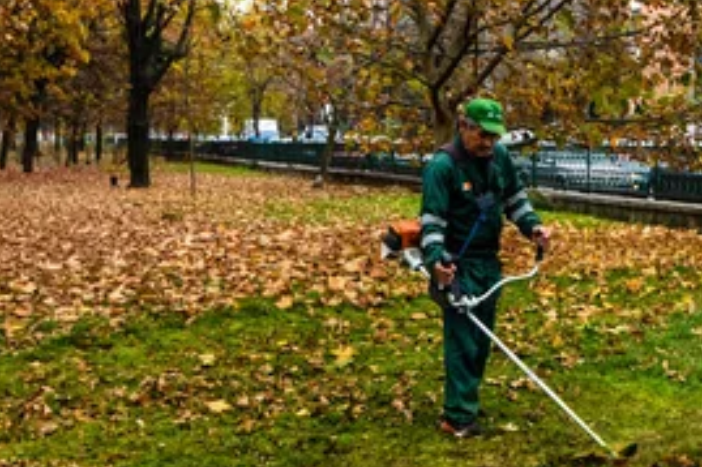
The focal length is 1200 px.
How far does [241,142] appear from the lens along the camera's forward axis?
5851cm

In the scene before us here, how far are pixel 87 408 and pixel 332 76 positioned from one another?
32.1ft

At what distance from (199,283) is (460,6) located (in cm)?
489

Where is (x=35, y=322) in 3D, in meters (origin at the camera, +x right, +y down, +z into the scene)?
(-2.68, 0.76, 10.68)

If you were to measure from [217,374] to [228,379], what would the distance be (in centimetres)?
15

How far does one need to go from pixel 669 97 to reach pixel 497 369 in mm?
6881

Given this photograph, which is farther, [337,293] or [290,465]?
[337,293]

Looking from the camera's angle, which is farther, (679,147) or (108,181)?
(108,181)

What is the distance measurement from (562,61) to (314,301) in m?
5.38

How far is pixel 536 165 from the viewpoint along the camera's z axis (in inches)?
1018

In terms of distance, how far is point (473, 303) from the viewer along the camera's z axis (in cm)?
687

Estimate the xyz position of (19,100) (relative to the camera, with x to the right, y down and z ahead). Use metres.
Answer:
(-9.62, -3.91, 36.43)

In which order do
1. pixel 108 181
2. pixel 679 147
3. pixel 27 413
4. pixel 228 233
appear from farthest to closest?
pixel 108 181
pixel 228 233
pixel 679 147
pixel 27 413

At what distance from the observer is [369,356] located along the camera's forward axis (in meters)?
9.58

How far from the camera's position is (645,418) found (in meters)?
7.54

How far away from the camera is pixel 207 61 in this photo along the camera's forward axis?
48.8m

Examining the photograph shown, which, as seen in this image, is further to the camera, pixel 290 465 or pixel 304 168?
pixel 304 168

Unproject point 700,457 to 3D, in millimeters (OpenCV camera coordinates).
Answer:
(1948, 1255, 6563)

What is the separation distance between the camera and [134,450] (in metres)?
7.35

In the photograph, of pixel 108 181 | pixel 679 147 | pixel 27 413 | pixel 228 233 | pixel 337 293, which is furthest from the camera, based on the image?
pixel 108 181

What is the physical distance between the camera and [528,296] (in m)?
11.7

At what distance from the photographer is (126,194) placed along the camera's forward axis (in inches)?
1209

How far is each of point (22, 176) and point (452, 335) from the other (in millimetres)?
38057
